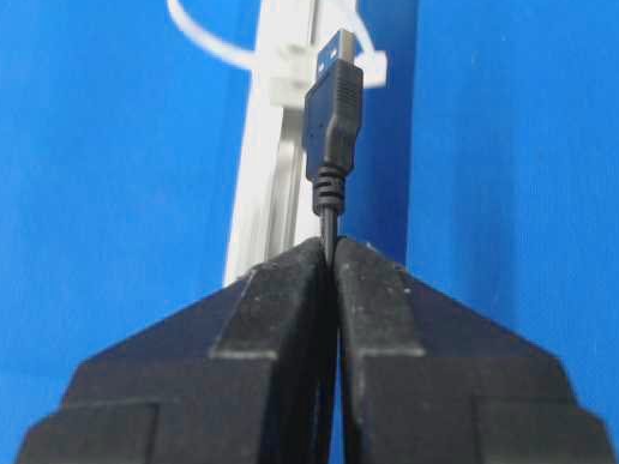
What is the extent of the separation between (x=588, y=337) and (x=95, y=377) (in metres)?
0.19

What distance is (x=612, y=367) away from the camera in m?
0.23

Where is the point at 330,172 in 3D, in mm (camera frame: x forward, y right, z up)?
(162, 4, 12)

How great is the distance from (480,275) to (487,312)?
1.2 cm

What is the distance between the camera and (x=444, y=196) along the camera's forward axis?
25.4 cm

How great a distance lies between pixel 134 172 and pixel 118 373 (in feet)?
0.60

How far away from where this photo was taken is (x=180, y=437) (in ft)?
0.22

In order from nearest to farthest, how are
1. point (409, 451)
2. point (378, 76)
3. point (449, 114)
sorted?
point (409, 451)
point (378, 76)
point (449, 114)

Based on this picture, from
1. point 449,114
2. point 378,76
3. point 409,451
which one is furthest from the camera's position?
point 449,114

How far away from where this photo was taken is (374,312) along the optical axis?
0.10 metres

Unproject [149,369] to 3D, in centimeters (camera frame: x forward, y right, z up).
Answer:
(7.7, -1.6, -1.4)

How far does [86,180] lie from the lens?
0.25 meters

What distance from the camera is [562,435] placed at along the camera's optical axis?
0.07 meters

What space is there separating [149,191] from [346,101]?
0.10 meters

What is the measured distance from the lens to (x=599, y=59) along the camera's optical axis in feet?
0.91

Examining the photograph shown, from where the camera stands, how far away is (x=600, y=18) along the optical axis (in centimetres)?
28.3

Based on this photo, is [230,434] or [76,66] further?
[76,66]

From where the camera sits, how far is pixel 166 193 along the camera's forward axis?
0.25m

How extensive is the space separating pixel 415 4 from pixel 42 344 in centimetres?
17.2

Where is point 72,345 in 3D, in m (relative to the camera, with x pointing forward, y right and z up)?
(0.231, -0.070, -0.034)

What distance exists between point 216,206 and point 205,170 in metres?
0.01

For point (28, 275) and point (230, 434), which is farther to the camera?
point (28, 275)
